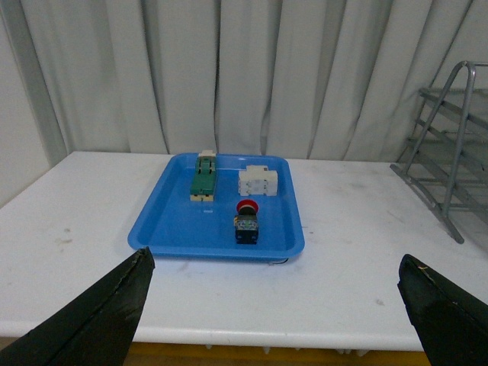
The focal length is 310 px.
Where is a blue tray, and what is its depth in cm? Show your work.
Pixel: (183, 228)
Edge pixels: (147, 201), (298, 210)
Apparent size = sqrt((298 - 147)^2 + (210 - 201)^2) = 151 px
Physical size: about 26.5 cm
Distance from the camera = focal length * physical size / apparent size = 310 * 26.5 / 151 = 54.4 cm
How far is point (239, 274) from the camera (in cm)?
44.3
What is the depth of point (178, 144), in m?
0.742
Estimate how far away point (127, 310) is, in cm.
8.3
